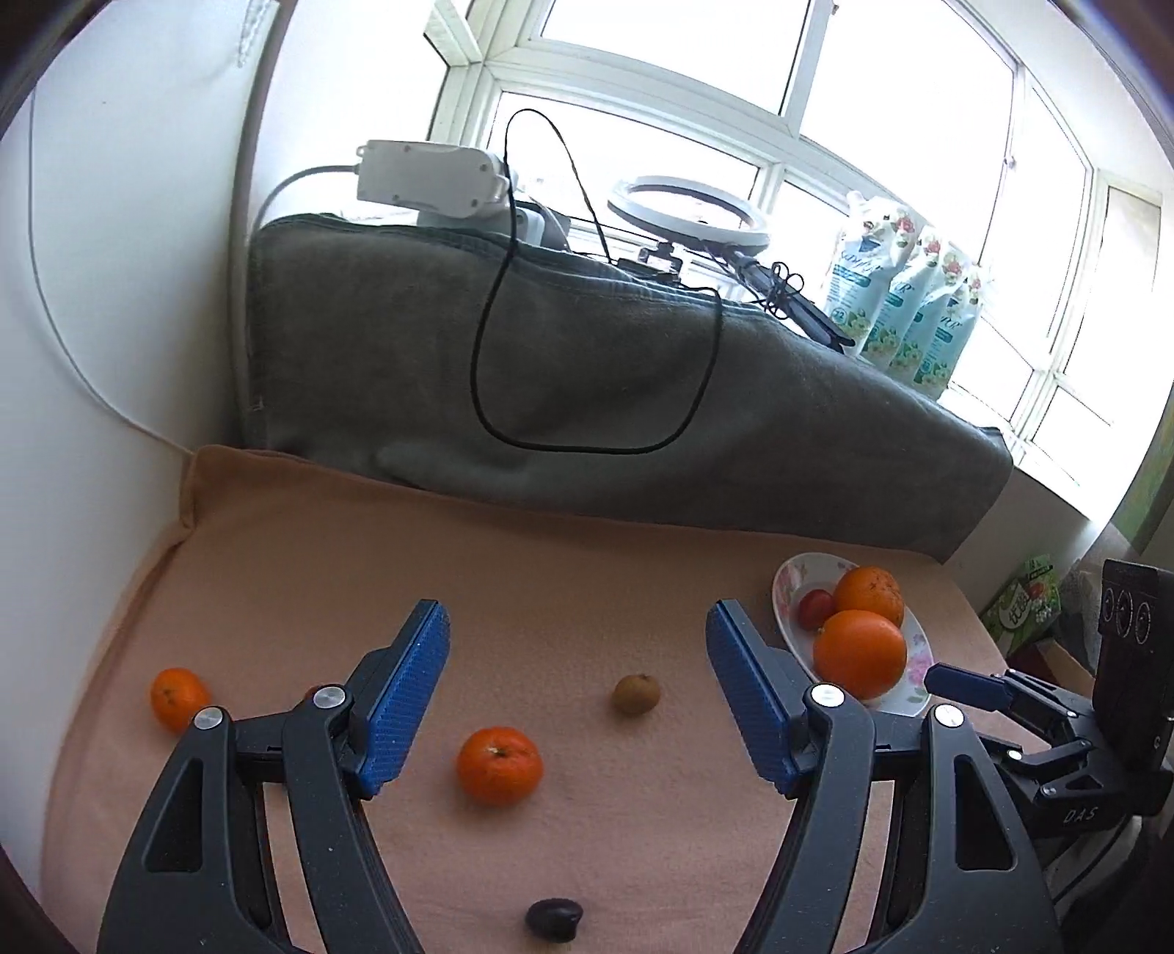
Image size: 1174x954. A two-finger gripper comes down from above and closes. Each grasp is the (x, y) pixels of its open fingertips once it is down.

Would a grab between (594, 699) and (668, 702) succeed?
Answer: Yes

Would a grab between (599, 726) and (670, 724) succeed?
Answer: No

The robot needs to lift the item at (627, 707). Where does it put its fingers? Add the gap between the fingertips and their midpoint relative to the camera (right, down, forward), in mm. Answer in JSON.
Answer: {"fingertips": [[630, 671], [634, 730]], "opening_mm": 41, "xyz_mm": [31, 124, 243]}

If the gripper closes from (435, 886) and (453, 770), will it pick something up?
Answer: No

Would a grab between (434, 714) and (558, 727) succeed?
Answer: No

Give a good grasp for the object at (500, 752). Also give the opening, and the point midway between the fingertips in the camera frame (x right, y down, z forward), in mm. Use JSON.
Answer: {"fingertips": [[440, 746], [557, 793]], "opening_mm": 62, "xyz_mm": [-40, 139, 187]}

